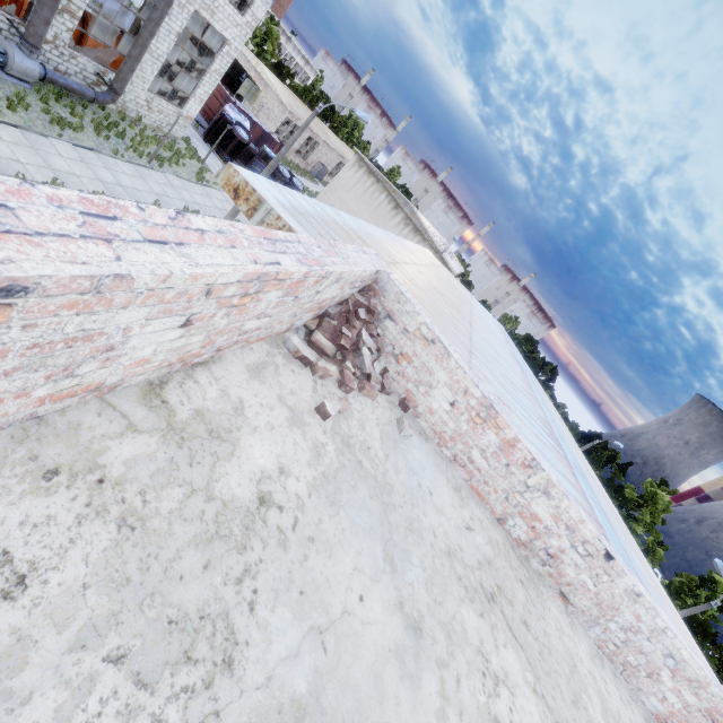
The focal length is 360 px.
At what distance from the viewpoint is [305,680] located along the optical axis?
150cm

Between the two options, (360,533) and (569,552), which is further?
(569,552)

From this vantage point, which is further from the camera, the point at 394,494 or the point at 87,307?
the point at 394,494

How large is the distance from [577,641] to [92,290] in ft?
17.4

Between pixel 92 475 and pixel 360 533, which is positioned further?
pixel 360 533

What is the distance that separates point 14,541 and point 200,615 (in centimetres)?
66

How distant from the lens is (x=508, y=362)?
11297 millimetres

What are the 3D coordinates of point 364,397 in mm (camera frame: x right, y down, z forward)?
(28, 347, 3521)

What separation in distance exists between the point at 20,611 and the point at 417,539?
2299mm

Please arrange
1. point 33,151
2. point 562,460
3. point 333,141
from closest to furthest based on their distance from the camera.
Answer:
point 562,460
point 33,151
point 333,141

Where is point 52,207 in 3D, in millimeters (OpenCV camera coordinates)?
(-786, -392, 919)

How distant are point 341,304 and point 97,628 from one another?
9.75 feet

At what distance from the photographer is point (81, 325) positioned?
1.04m

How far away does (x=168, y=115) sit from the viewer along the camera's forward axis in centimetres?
2352

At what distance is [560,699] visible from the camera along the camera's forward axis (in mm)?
2914

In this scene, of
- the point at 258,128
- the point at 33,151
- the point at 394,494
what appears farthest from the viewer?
the point at 258,128

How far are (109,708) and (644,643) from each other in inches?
211

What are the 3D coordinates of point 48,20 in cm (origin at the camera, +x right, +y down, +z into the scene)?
(-1288, -1399, 1485)

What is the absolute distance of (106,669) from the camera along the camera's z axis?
3.55ft

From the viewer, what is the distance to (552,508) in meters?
3.98

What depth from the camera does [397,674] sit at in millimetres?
1858

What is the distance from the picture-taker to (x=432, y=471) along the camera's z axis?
3.67 metres

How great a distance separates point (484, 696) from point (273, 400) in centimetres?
228
